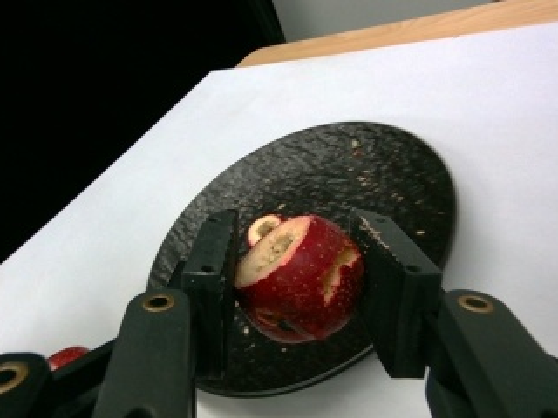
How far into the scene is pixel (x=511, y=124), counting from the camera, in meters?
~0.242 m
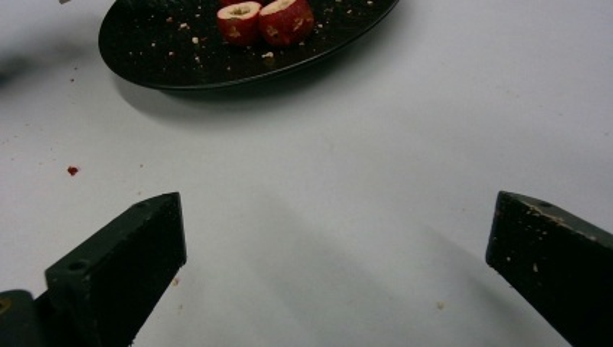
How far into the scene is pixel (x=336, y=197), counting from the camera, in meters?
~0.134 m
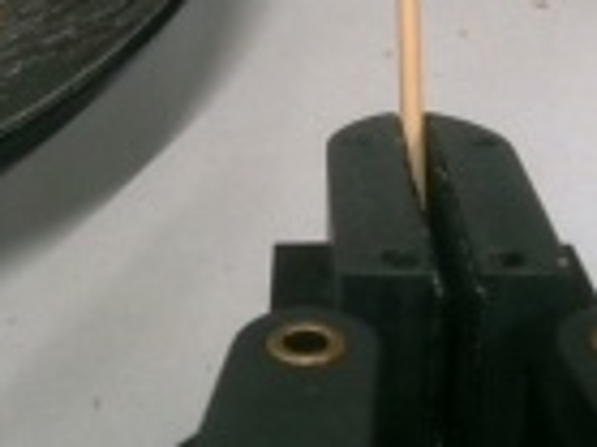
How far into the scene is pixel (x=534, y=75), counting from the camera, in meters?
~0.189 m
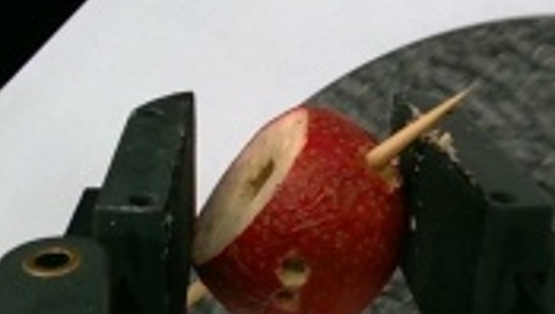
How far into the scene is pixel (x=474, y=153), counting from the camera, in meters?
~0.087 m
